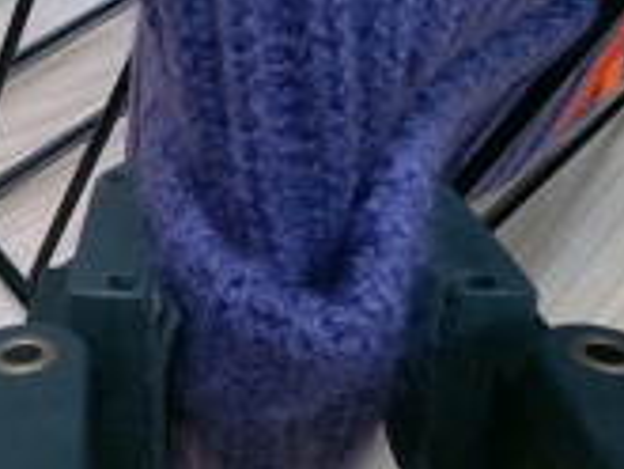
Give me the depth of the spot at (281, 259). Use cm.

7.9

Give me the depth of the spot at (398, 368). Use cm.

8.3

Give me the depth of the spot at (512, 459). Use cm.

7.9

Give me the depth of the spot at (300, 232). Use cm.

7.8

